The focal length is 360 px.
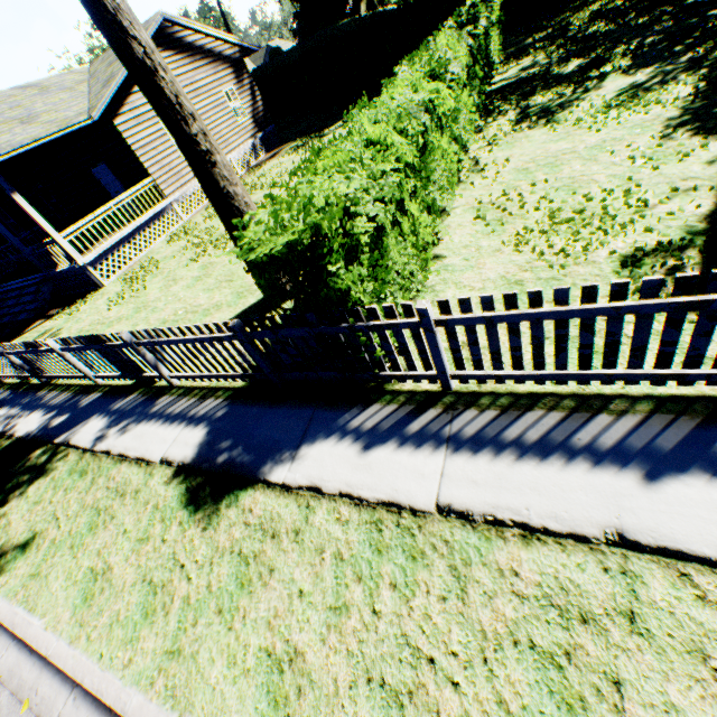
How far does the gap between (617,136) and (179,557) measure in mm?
10212

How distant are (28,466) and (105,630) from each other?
4313mm

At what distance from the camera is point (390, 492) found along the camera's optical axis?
3.51m

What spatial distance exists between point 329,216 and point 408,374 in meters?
2.00

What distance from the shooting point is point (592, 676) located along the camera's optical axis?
2.20 metres

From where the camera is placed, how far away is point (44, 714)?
3.34 metres

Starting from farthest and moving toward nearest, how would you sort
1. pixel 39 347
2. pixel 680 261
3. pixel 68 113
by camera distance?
pixel 68 113 > pixel 39 347 > pixel 680 261

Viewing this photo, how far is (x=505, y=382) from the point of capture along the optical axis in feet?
12.9

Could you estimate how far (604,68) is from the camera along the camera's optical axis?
33.6ft

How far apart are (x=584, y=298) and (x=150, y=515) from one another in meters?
5.25

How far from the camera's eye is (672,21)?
36.1 ft

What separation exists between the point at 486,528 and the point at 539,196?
614cm

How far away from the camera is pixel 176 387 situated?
21.0 feet

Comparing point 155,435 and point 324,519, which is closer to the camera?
point 324,519

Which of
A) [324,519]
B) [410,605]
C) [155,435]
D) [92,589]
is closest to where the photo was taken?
[410,605]

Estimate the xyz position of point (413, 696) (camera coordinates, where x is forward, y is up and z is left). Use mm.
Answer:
(2422, -2282, -375)

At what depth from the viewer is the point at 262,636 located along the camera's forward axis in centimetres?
302

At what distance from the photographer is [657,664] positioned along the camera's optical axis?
7.00 feet

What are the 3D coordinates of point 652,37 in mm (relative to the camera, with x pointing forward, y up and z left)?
(10648, 9534, -8735)

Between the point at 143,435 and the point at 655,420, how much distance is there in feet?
21.5

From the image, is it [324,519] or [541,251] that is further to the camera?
[541,251]

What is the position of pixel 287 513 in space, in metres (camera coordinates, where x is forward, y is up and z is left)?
(3.76, -1.63, 0.75)

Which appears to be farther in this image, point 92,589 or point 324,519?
point 92,589
